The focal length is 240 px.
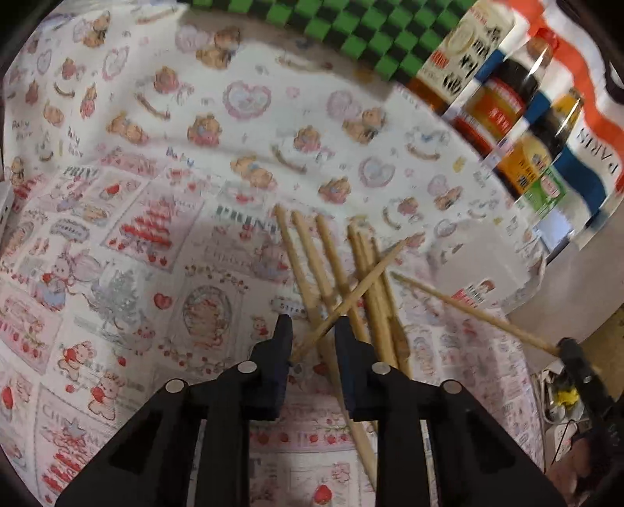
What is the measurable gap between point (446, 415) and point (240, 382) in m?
0.067

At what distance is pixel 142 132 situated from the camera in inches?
5.85

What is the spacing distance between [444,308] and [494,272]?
75 mm

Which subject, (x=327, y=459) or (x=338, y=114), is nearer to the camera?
(x=327, y=459)

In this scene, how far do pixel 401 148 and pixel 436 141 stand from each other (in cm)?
3.7

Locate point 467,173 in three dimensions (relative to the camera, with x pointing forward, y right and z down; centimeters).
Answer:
(20.4, 16.8, -9.3)

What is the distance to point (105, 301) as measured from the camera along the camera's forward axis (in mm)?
92

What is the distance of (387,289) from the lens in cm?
20.9

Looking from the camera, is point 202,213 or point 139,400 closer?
point 139,400

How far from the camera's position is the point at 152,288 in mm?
112

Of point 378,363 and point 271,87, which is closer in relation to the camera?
point 378,363

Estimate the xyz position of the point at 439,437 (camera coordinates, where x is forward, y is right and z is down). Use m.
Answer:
(0.050, 0.039, 0.054)

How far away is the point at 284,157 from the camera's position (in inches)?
7.55

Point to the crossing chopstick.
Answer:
[351,298]

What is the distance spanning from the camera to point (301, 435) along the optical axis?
0.101 metres

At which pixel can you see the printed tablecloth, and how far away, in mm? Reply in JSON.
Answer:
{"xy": [117, 241], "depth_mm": 114}

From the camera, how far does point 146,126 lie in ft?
0.477

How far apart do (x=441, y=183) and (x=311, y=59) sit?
0.577 feet

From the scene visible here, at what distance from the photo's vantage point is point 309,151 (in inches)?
7.44
